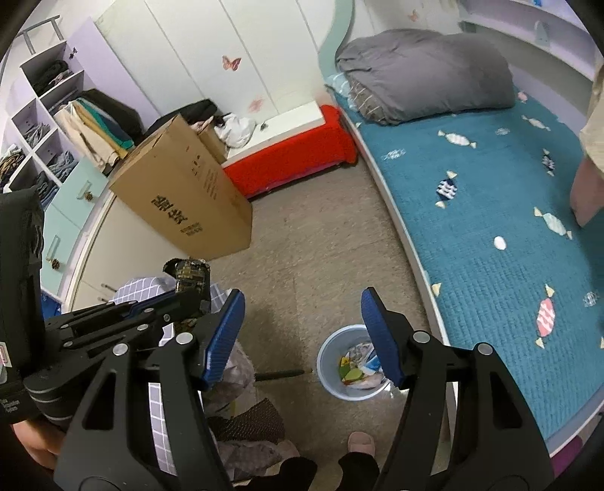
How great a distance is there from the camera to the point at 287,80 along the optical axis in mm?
1269

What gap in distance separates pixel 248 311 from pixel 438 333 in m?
0.933

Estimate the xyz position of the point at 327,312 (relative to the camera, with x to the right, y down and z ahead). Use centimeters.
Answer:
(10.6, 36.0, 99.7)

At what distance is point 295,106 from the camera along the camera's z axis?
4.673 feet

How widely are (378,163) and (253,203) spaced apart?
3.390ft

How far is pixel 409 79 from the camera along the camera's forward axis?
72.1cm

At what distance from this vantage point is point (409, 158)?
2.478ft

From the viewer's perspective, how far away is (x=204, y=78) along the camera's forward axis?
115.3 cm

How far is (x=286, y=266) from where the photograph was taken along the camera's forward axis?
1223 millimetres

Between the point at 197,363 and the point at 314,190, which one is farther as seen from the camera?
the point at 314,190

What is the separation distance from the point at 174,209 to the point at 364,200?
104.1 cm

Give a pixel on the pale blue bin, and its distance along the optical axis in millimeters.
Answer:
(328, 363), 697 millimeters

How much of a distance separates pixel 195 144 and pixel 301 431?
1.459 meters

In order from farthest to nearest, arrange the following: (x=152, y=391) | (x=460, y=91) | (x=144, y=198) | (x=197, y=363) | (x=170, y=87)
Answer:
(x=170, y=87)
(x=144, y=198)
(x=460, y=91)
(x=152, y=391)
(x=197, y=363)

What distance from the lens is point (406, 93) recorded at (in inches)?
29.44

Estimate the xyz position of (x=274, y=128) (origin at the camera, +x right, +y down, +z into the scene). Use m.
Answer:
(-0.180, -0.642, 1.334)

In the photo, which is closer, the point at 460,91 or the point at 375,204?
the point at 460,91

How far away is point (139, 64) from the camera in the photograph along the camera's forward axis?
925 millimetres
